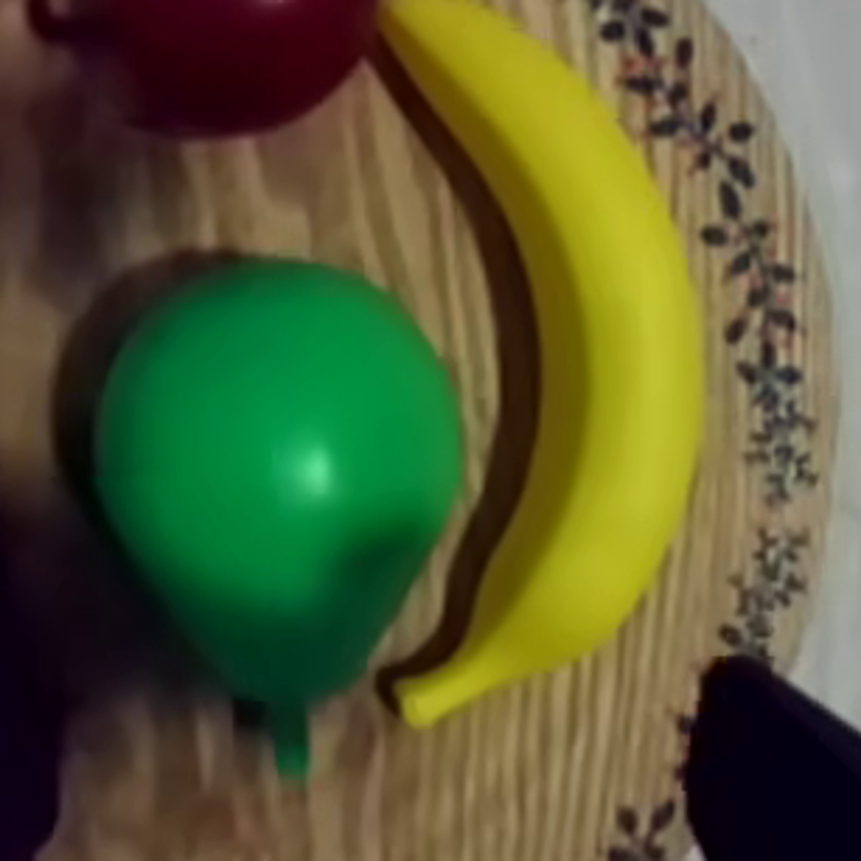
1. open gripper how much for the pear seen at (279, 486)?
6 centimeters.
